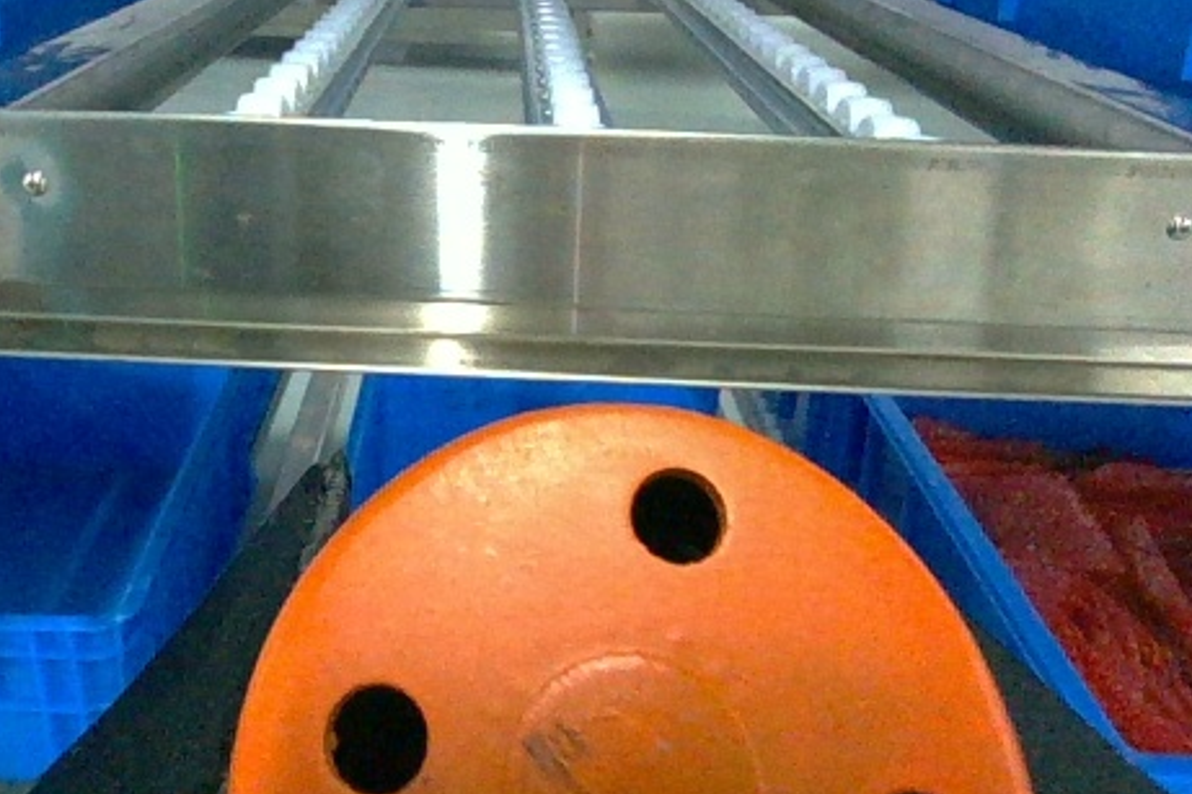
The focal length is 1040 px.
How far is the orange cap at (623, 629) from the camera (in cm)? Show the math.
Real size ≈ 4.3 cm
Edges: (272, 629), (968, 629)
Apparent size = 968 - 272 = 696 px
Distance from the camera = focal length × real size / apparent size = 1040 × 4.3 / 696 = 6.4 cm
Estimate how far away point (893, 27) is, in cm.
67.3
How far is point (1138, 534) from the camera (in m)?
0.90
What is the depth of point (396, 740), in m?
0.06
